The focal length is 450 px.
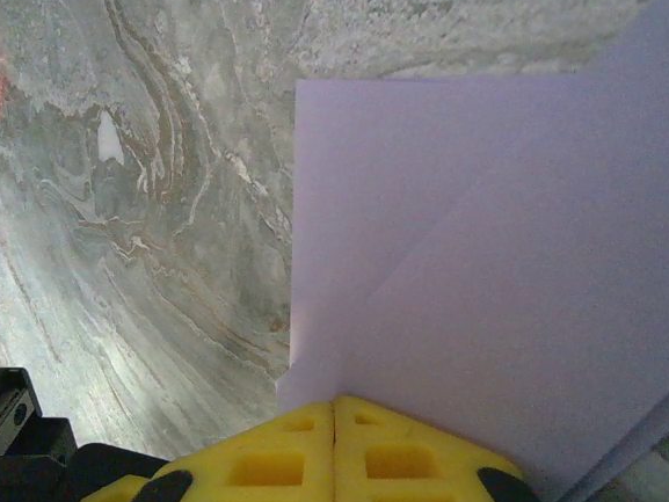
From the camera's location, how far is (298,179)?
0.093m

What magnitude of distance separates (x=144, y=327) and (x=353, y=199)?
11.4 centimetres

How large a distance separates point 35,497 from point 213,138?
0.091 m

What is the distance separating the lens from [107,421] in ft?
0.702

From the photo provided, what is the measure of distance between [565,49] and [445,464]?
58mm

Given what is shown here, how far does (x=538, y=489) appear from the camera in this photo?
0.067 meters

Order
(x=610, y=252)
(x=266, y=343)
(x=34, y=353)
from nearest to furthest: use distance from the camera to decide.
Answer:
(x=610, y=252)
(x=266, y=343)
(x=34, y=353)

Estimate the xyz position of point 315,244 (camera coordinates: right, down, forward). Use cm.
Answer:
(-0.4, -0.1, 9.2)

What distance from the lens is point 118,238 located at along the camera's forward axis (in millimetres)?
164

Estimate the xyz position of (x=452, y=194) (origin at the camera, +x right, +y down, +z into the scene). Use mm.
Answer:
(18, -9, 69)

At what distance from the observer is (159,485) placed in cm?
6.1

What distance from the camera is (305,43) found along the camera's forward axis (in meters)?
0.085

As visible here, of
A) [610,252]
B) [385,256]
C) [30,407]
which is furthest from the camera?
[30,407]

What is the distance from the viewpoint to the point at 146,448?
0.184 m

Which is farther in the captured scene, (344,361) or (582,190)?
(344,361)

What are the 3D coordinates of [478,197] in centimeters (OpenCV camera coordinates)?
(2.1, -0.8, 6.6)

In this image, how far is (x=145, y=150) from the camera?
0.450 ft

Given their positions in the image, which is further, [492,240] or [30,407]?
[30,407]

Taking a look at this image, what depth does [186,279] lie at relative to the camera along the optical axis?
13.4cm

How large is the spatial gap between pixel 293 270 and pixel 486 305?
0.044 m

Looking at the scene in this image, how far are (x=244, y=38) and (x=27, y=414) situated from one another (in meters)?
0.125

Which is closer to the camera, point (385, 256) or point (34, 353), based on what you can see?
point (385, 256)
